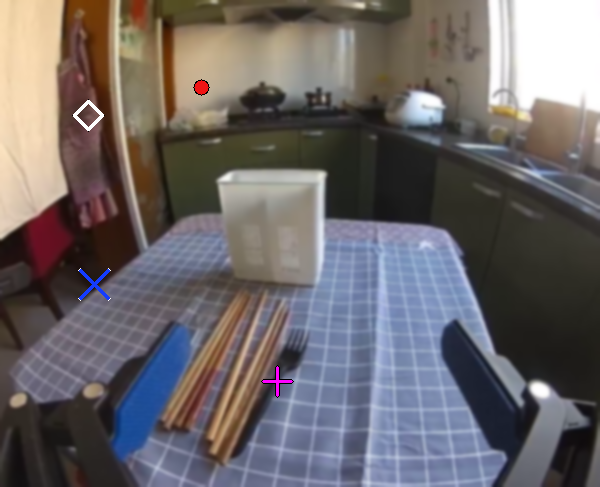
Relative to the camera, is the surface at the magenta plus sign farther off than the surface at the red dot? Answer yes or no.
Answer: No
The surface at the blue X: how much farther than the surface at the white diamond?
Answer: 50.0 centimeters
